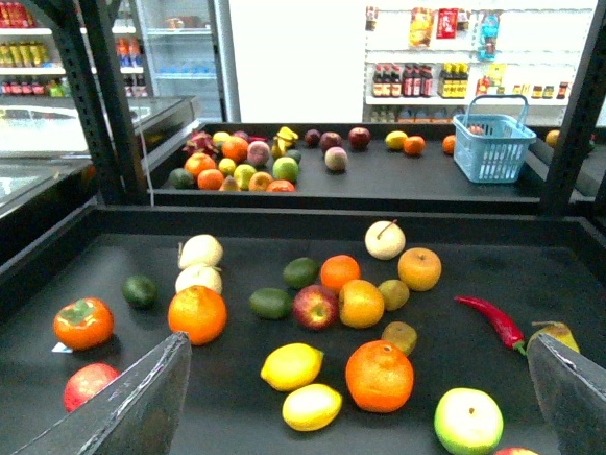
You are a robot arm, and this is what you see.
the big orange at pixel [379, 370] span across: 97 mm
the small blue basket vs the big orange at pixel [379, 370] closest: The big orange
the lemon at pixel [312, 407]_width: 80 mm
